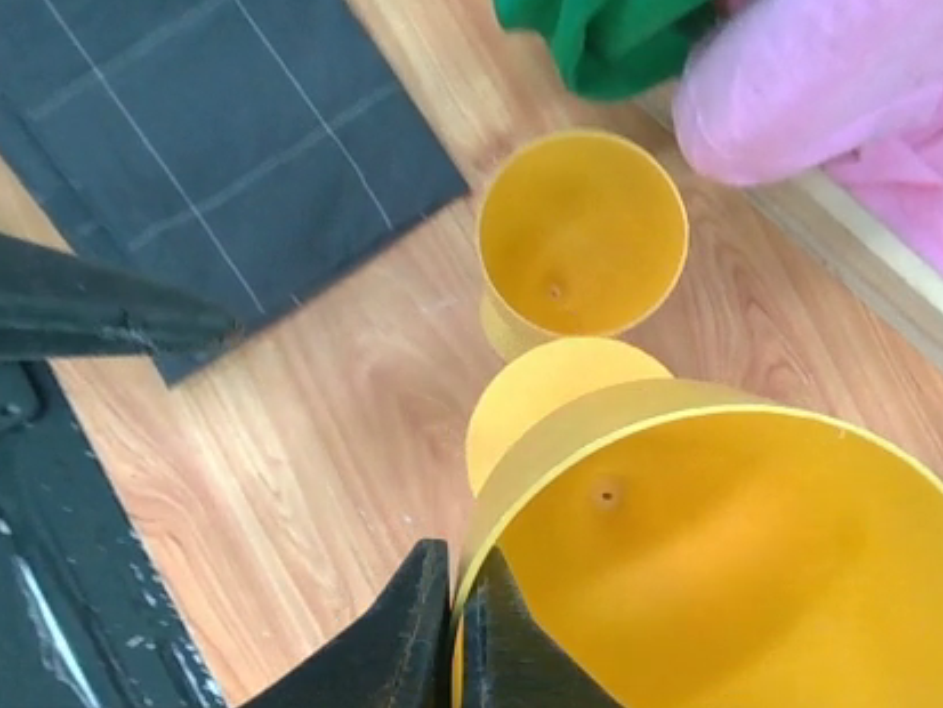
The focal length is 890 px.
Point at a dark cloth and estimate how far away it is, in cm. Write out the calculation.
Pixel: (188, 97)
Endpoints: (42, 206), (345, 2)
Size in the image = sqrt((345 - 42)^2 + (206 - 2)^2) = 365 px
True size ≈ 20.4 cm
Depth = focal length * true size / size in the image = 890 * 20.4 / 365 = 49.7 cm
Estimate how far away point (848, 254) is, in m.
0.487
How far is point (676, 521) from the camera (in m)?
0.197
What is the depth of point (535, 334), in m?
0.357
